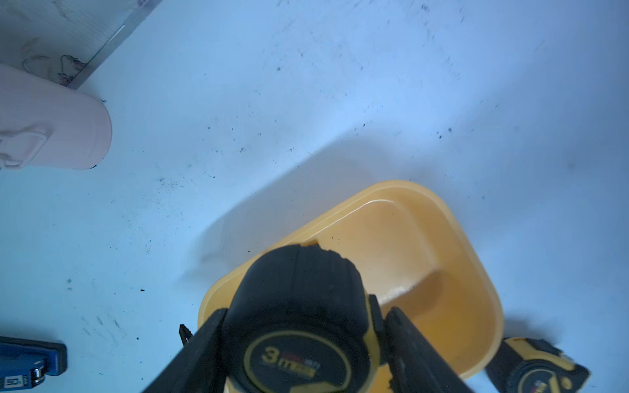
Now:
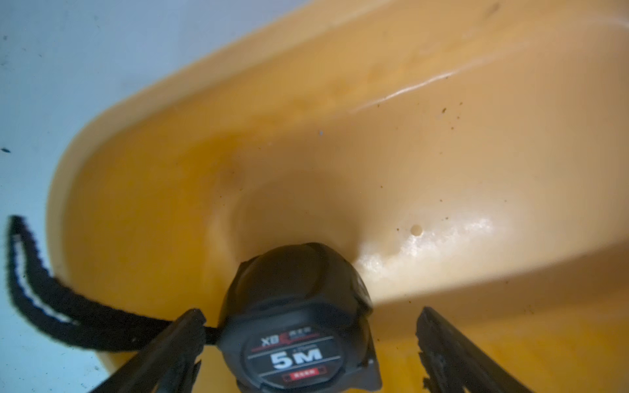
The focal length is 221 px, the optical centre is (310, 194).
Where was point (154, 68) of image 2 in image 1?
[214, 246]
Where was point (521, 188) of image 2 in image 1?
[376, 268]
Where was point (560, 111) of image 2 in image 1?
[377, 235]
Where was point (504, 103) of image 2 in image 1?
[355, 236]
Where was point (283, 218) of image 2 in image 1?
hidden
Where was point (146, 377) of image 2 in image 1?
on the gripper
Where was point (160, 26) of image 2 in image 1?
[217, 230]
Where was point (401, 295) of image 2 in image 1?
hidden
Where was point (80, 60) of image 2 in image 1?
[183, 248]
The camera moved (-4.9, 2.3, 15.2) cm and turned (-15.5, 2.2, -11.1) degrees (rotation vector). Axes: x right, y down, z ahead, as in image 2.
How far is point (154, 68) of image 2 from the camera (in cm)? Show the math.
Match in image 1: (214, 246)
Lens distortion: small, but non-square pixels can throw off triangulation
Depth by eye: about 11.3 cm
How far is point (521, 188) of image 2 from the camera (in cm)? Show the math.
Match in image 1: (376, 268)
Lens distortion: small
Corrected for the turn = (376, 268) rotated by (15.5, -2.2, 11.1) degrees = (355, 215)
Shift in x = 355 - 521 = -166 px
Pixels from centre = 355 - 310 = 45 px
Depth = (focal length * move right - pixels from centre * move ahead) / shift = (221 * (-4.9) - 45 * 15.2) / (-166) = (-1082.9 - 684) / (-166) = -1766.9 / (-166) = 10.6 cm
